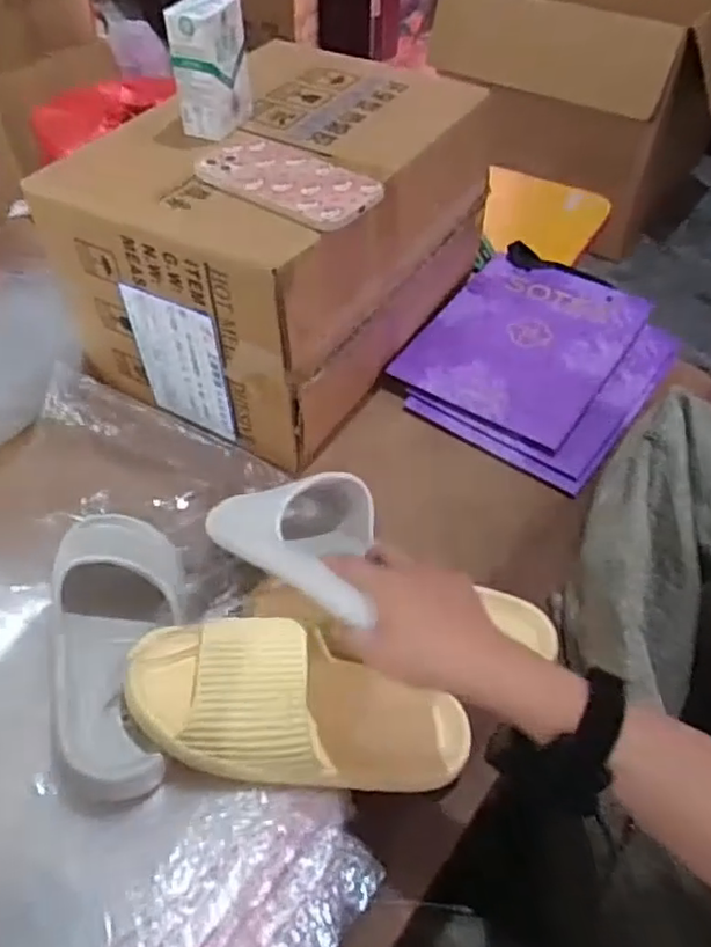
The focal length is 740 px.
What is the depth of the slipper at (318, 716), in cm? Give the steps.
Opposite edges: (124, 691), (466, 713)
True size parallel to the image plane: about 24.7 cm
Size in the image = sqrt((466 - 124)^2 + (713 - 691)^2) = 343 px
Distance = focal length * true size / size in the image = 740 * 24.7 / 343 = 53.3 cm
